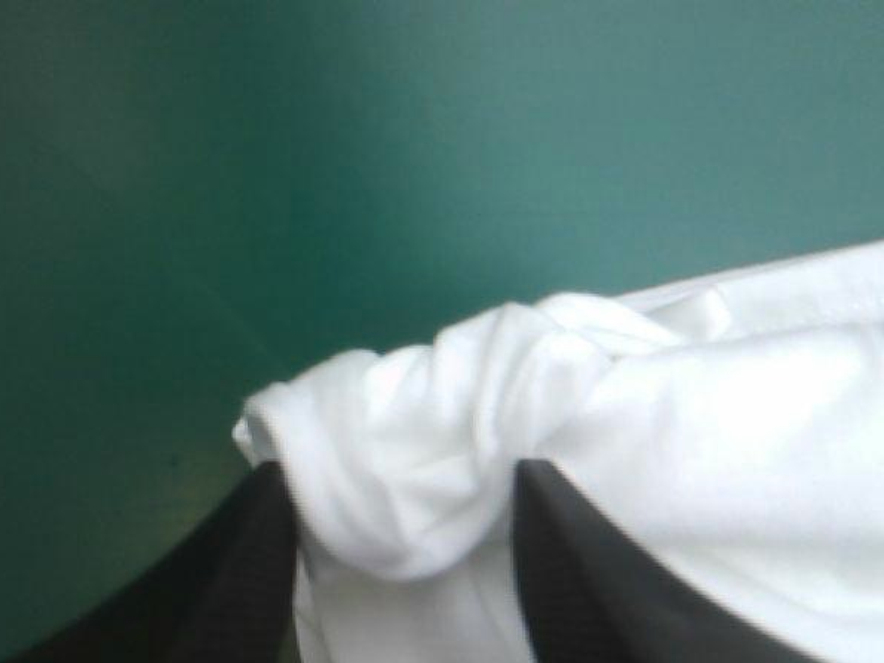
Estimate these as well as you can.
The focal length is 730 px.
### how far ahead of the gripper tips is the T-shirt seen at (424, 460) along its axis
0.9 cm.

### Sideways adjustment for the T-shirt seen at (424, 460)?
0.2 cm to the right.

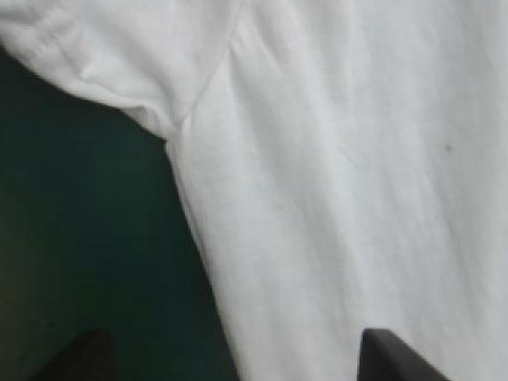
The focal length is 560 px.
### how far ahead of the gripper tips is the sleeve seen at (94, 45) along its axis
7.9 cm.

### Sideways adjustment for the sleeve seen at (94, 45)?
4.4 cm to the left.

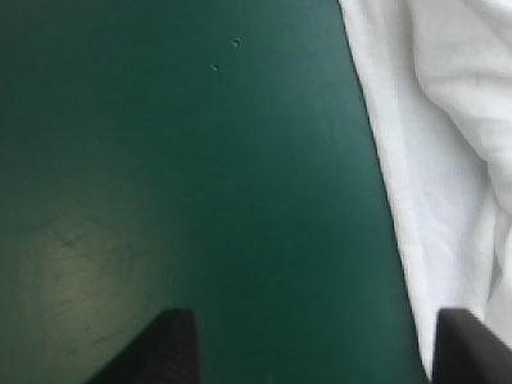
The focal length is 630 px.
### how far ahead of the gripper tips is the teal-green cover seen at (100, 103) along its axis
16.9 cm.

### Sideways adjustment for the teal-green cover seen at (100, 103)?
9.2 cm to the left.

